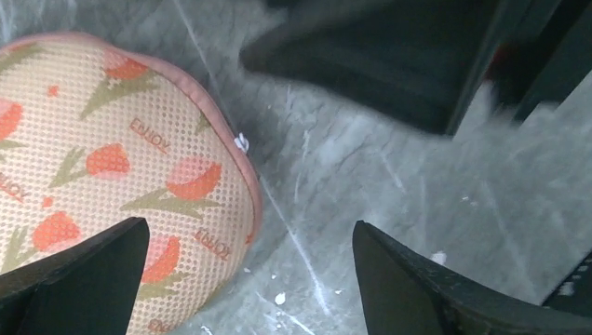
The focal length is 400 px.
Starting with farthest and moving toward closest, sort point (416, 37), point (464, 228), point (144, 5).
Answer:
1. point (464, 228)
2. point (144, 5)
3. point (416, 37)

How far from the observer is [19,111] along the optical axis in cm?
19.0

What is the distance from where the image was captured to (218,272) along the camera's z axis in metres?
0.20

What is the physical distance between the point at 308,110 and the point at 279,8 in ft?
0.30

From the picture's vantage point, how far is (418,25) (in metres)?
0.11

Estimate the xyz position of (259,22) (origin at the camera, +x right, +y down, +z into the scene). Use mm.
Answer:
(-24, -91, 254)

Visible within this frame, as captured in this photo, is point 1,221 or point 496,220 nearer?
point 1,221

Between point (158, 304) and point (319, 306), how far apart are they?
4.30 inches

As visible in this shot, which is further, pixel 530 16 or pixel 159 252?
pixel 159 252

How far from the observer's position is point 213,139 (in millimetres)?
206

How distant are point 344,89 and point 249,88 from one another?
118mm

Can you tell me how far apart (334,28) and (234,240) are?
125 mm

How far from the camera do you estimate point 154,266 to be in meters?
0.20

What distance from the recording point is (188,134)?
0.667 feet

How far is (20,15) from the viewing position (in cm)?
24.0

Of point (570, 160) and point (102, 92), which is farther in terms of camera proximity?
point (570, 160)

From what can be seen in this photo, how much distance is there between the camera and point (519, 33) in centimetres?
9.6

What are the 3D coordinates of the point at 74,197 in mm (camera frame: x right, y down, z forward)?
(-111, 15, 193)

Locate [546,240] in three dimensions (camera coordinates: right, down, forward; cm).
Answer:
(16.5, 4.8, 27.4)

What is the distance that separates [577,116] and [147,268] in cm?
28.1

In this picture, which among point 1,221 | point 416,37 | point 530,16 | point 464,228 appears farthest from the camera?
point 464,228

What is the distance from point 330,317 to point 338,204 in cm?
7.5

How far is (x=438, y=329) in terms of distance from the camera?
0.263 feet
